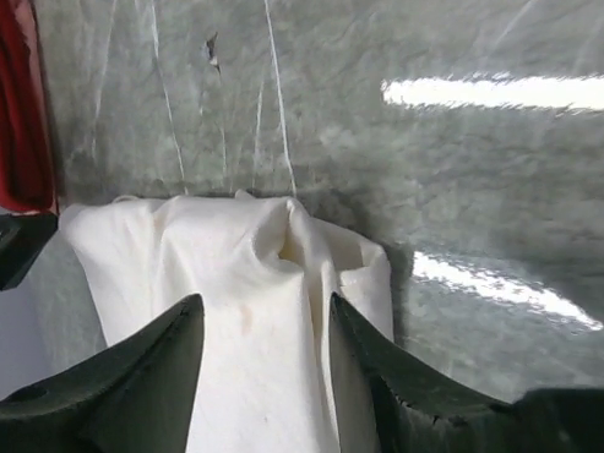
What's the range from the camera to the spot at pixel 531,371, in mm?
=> That's 160mm.
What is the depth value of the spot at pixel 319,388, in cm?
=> Depth: 20cm.
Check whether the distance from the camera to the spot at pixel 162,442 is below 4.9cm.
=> No
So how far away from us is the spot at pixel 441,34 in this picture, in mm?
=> Somewhere near 156mm.
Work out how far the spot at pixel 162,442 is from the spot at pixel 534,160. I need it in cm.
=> It comes to 13cm.
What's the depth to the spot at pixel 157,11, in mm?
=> Roughly 272mm from the viewpoint.
